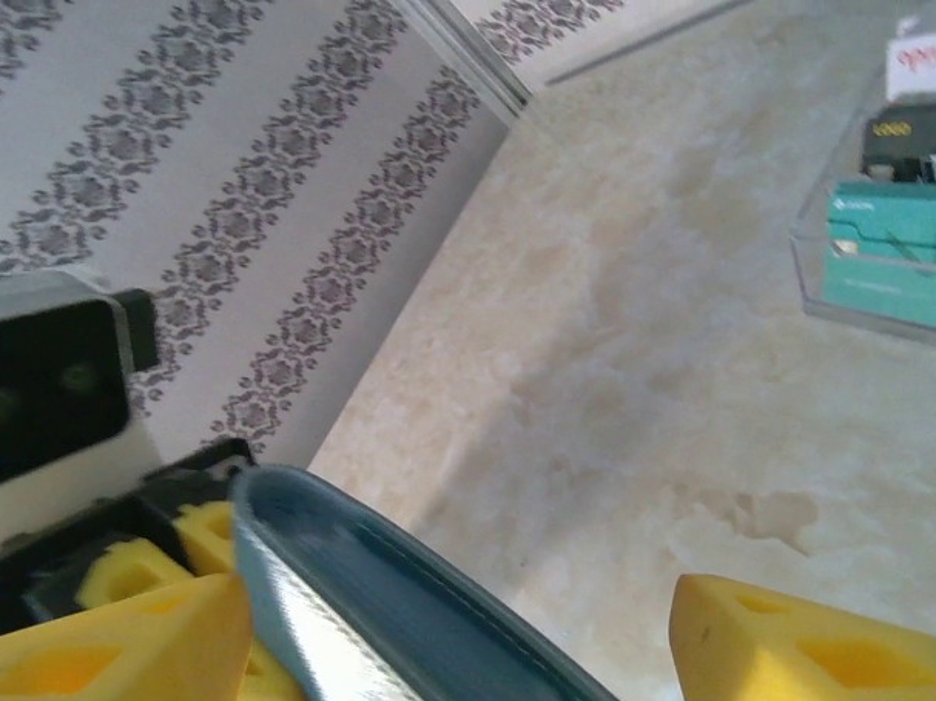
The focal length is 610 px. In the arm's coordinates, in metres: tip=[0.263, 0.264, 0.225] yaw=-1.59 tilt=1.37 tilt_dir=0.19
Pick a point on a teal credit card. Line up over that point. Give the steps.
Teal credit card: pixel (887, 253)
Spot straight below the gripper: (471, 609)
Error right in the picture ~ 0.097 m
Error up in the picture ~ 0.193 m
Picture right, in the arm's axes = (cos(yaw), sin(yaw)) = (cos(-1.59), sin(-1.59)) = (-0.019, -1.000)
Picture up, in the arm's axes = (-sin(yaw), cos(yaw)) = (1.000, -0.019)
Move = error right * picture right + error up * picture up = 0.097 * (-0.019, -1.000) + 0.193 * (1.000, -0.019) = (0.191, -0.101) m
Target = tip + move = (0.263, 0.264) + (0.191, -0.101) = (0.454, 0.163) m
Distance to move = sqrt(0.191**2 + (-0.101)**2) = 0.216 m
Lined up before moving (within 0.02 m)? 0.216 >= 0.02, so no
